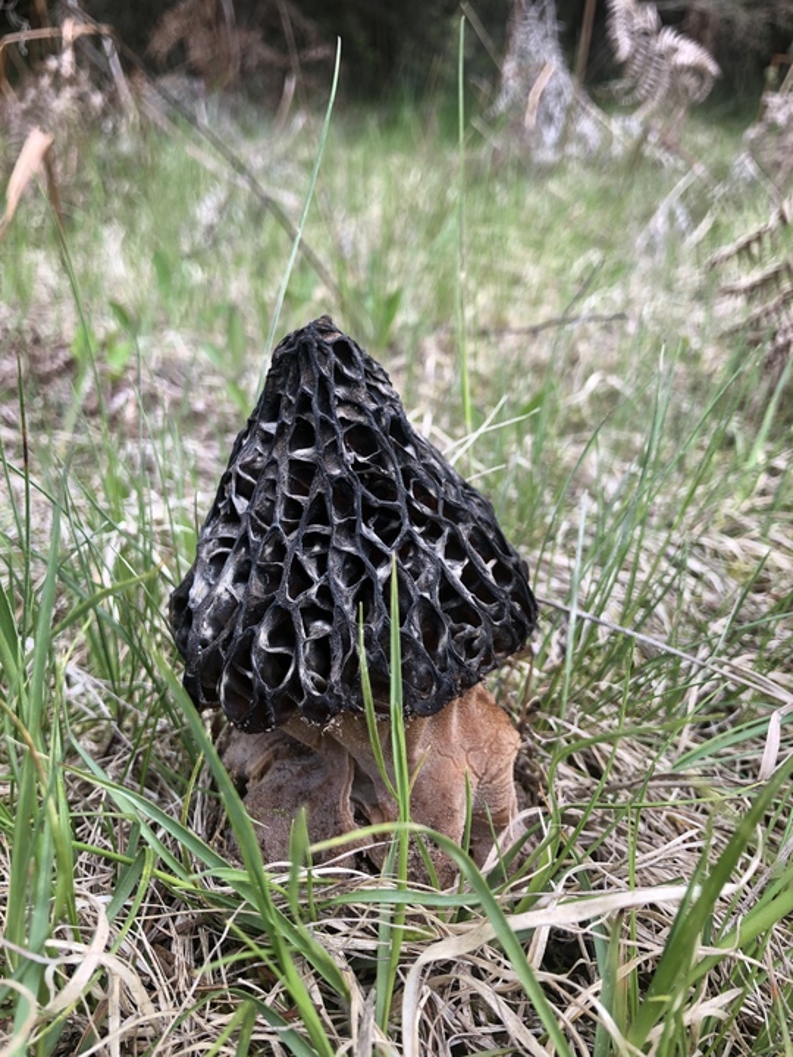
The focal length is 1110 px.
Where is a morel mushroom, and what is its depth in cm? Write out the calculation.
Location: (316, 589)
Edges: (303, 329), (386, 818)
Span in pixels = sqrt((386 - 303)^2 + (818 - 329)^2) = 496 px
Actual span: about 10.0 cm
Depth = focal length * actual span / span in pixels = 1110 * 10.0 / 496 = 22.4 cm
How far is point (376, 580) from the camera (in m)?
0.21
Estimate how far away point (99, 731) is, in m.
0.27
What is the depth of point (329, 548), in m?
0.22
